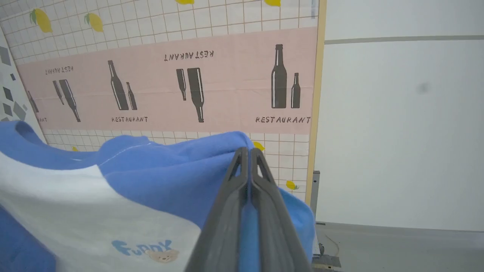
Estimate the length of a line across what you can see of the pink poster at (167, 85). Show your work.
Actual size: about 31.4 cm
Edge pixels: (167, 42), (167, 130)
Size in the image = 130 - 42 = 88 px
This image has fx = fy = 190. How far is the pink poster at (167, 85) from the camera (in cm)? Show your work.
Distance from the camera = focal length * actual size / size in the image = 190 * 31.4 / 88 = 67.8 cm
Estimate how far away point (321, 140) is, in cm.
78.9
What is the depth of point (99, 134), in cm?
80.9
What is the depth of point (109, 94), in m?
0.725
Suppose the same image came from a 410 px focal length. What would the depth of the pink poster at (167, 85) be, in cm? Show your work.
Distance from the camera = focal length * actual size / size in the image = 410 * 31.4 / 88 = 146.3 cm
